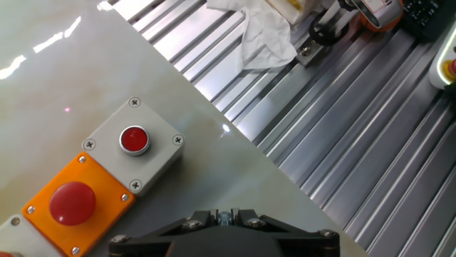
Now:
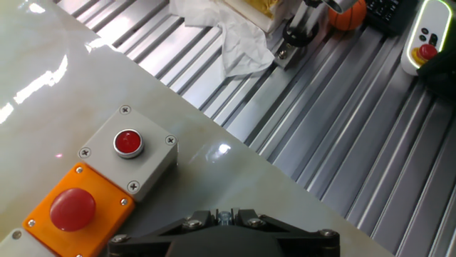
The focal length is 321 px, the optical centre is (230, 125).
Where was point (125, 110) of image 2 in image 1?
[134, 102]
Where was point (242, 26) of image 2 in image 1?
[267, 16]
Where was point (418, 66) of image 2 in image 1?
[447, 82]
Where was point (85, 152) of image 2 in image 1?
[89, 144]
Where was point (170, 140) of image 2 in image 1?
[178, 139]
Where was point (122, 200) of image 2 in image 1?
[123, 196]
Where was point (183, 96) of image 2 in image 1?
[196, 86]
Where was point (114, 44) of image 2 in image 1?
[130, 20]
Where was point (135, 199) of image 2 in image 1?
[136, 195]
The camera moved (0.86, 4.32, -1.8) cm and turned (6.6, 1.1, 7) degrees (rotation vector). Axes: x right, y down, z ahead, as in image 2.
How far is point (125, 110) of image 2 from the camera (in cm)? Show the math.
Match in image 1: (134, 102)
Lens distortion: small
Without the rotation = (134, 102) rotated by (-6.6, -1.1, -7) degrees = (127, 151)
Shift in y = 151 - 110 = 41 px
Pixels from centre = 151 - 125 = 26 px
Depth = (focal length * move down - pixels from centre * move ahead) / shift = (321 * 4.32 - 26 * (-1.8)) / 41 = (1386.72 - (-46.8)) / 41 = 1433.52 / 41 = 35.0 cm
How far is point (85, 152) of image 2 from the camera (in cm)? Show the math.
Match in image 1: (89, 144)
Lens distortion: small
Without the rotation = (89, 144) rotated by (-6.6, -1.1, -7) degrees = (85, 200)
Shift in y = 200 - 152 = 48 px
Pixels from centre = 200 - 125 = 75 px
Depth = (focal length * move down - pixels from centre * move ahead) / shift = (321 * 4.32 - 75 * (-1.8)) / 48 = (1386.72 - (-135)) / 48 = 1521.72 / 48 = 31.7 cm
